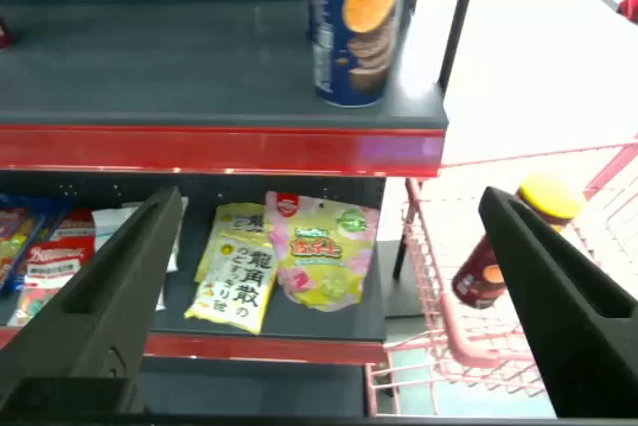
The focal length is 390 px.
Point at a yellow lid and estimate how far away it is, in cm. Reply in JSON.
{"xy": [546, 191], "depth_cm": 42.5}
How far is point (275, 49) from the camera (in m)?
0.429
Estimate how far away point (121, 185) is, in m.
0.806
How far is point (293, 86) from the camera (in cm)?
36.4
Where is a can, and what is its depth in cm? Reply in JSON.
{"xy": [353, 36], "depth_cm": 28.9}
